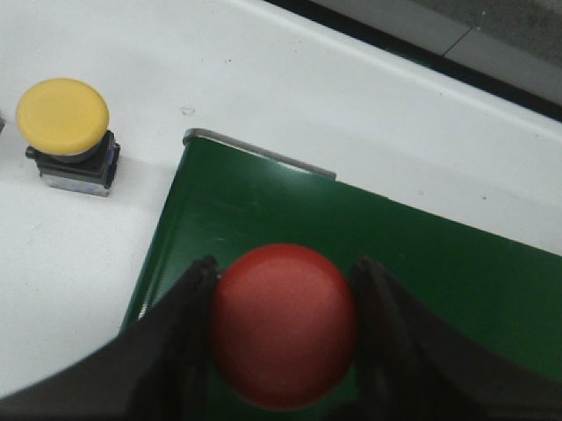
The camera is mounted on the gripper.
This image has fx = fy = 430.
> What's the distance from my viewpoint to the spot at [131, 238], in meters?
0.26
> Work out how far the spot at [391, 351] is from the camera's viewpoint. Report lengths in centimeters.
9
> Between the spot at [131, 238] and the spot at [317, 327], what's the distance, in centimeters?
18
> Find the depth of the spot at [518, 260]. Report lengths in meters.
0.24
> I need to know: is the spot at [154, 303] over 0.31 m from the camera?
Nope.
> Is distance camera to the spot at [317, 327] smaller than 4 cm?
Nope.
